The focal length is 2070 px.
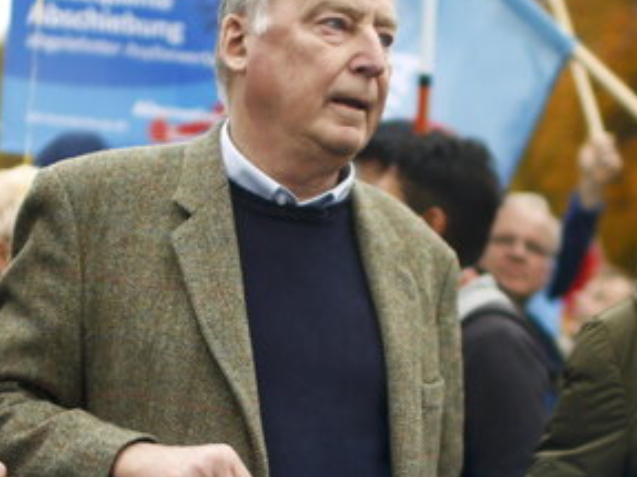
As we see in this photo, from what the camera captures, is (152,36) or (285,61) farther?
(152,36)

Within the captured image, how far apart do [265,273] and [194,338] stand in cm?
20

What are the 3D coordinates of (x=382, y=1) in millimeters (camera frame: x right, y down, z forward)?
(113, -418, 3652)

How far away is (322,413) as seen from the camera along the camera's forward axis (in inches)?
136

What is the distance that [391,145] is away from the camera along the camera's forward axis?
568cm

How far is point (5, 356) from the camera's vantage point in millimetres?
3385

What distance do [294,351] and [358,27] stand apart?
584 mm

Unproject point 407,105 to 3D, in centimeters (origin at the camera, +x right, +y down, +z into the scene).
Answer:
(34, -51, 798)

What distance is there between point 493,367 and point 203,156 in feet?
4.97

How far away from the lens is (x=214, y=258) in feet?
11.4

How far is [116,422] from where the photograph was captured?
3424 millimetres

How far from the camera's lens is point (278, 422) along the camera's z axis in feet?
11.2

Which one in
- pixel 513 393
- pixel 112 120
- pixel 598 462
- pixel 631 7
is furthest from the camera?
pixel 631 7

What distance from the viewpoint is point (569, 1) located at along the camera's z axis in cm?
2364

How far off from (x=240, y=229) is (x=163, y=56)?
397 cm

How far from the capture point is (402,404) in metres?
3.47

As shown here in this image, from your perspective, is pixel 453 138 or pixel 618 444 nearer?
pixel 618 444

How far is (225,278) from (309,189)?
280 mm

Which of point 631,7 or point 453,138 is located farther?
point 631,7

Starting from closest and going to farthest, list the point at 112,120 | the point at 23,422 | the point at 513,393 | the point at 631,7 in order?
the point at 23,422
the point at 513,393
the point at 112,120
the point at 631,7

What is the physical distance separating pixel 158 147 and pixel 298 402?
1.85 ft

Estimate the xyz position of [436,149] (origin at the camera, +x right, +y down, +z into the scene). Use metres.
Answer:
(0.32, -0.24, 5.61)

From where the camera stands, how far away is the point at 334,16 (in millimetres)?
3597
